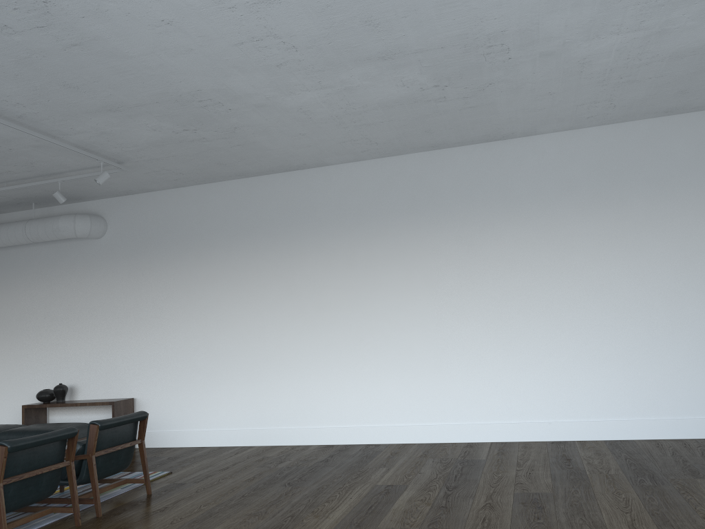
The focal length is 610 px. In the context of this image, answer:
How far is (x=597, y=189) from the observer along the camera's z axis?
638cm

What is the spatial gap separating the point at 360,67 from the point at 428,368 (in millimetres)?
3431

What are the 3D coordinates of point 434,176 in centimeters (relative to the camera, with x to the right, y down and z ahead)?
(93, -99, 687)

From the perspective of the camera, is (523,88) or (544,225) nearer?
(523,88)

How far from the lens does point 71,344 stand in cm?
802

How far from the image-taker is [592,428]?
6.16 metres

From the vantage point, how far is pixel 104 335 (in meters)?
7.90

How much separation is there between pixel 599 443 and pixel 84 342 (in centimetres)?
629

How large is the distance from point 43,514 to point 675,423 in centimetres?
559

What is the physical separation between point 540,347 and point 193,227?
172 inches

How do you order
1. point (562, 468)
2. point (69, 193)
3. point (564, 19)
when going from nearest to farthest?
point (564, 19), point (562, 468), point (69, 193)

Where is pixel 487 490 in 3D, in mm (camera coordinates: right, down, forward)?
(1000, 1681, 4537)

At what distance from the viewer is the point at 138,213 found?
7929 mm

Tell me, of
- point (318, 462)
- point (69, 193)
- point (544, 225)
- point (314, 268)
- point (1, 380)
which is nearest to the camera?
point (318, 462)

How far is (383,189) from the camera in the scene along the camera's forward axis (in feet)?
23.1

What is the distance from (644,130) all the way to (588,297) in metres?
1.81

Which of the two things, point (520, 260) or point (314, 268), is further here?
point (314, 268)

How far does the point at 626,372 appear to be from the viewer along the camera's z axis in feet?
20.1

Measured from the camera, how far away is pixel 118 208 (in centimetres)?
802

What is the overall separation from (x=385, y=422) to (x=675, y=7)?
4.74 m

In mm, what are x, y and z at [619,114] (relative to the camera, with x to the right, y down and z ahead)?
(2680, -1500, 6116)

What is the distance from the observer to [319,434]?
22.8 feet

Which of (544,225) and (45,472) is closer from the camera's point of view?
(45,472)
